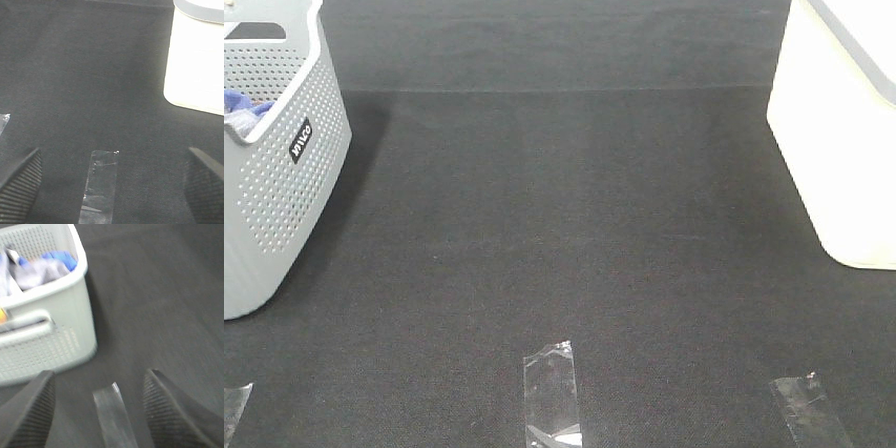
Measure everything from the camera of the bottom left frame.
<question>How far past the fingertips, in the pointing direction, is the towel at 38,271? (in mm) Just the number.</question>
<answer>399</answer>
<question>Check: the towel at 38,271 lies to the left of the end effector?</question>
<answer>Yep.</answer>
